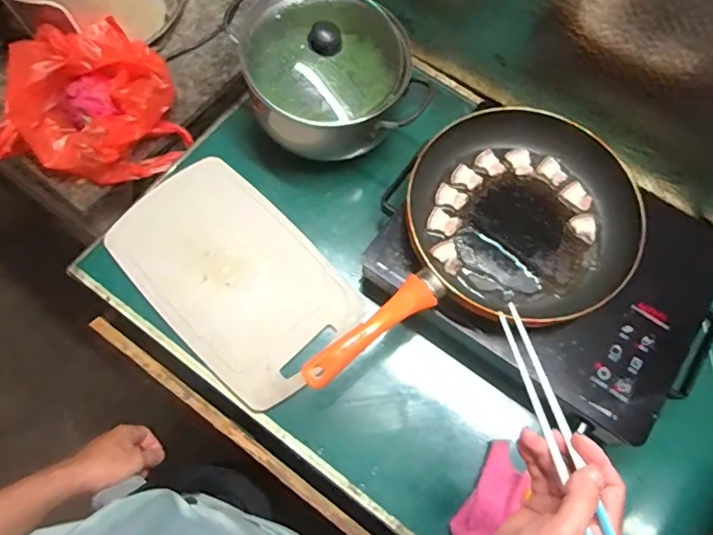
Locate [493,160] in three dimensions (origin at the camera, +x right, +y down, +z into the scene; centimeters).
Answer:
(18.6, -14.4, 69.8)

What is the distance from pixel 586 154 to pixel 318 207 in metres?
0.38

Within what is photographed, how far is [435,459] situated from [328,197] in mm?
388

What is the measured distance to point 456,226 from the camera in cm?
66.6

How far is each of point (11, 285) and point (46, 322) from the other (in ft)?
0.54

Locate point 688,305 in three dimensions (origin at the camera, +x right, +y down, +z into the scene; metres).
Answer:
(0.426, 0.049, 0.657)

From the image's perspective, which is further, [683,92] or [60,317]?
[60,317]

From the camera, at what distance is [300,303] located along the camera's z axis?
69.7cm

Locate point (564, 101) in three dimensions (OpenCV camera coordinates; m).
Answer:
(0.303, -0.243, 0.749)

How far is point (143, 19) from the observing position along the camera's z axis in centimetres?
79.9

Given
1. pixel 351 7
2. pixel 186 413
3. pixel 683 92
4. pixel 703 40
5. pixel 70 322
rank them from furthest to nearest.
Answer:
pixel 70 322 > pixel 186 413 > pixel 351 7 > pixel 683 92 > pixel 703 40

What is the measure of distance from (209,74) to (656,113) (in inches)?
26.25

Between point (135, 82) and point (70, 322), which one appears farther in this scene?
point (70, 322)

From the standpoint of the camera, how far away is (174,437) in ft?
4.80

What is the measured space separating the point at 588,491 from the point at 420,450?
11.51 inches

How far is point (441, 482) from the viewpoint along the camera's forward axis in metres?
0.63

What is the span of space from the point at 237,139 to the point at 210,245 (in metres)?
0.19

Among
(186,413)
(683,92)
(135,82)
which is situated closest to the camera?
(683,92)

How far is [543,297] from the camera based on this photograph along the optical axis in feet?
2.08

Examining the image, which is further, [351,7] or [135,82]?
[135,82]

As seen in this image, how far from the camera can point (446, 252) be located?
65.2 cm

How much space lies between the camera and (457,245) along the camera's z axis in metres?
0.66

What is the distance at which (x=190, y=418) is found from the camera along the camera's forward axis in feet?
4.85
